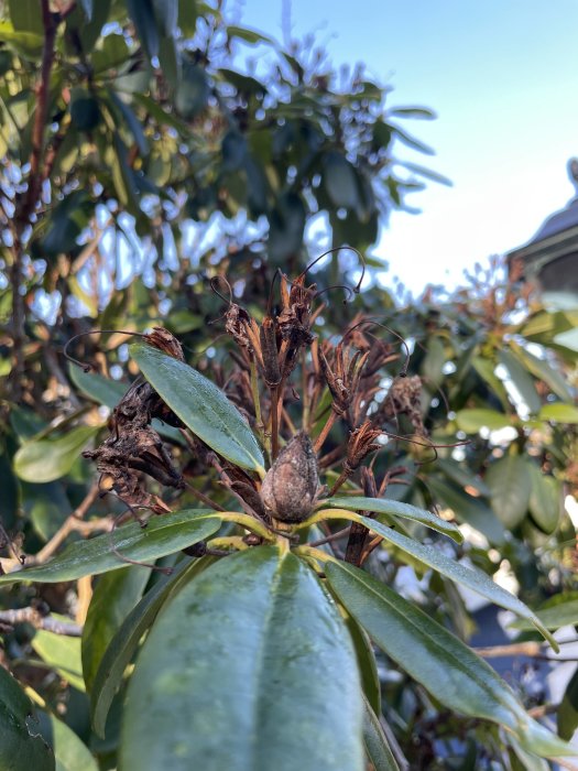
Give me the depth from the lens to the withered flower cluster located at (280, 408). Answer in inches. about 11.4in
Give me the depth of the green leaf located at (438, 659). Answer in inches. about 9.5in
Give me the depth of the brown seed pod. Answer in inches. about 10.2in
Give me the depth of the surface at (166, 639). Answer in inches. about 8.5in
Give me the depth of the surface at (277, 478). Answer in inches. about 10.2in
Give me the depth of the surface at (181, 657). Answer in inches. about 8.3in
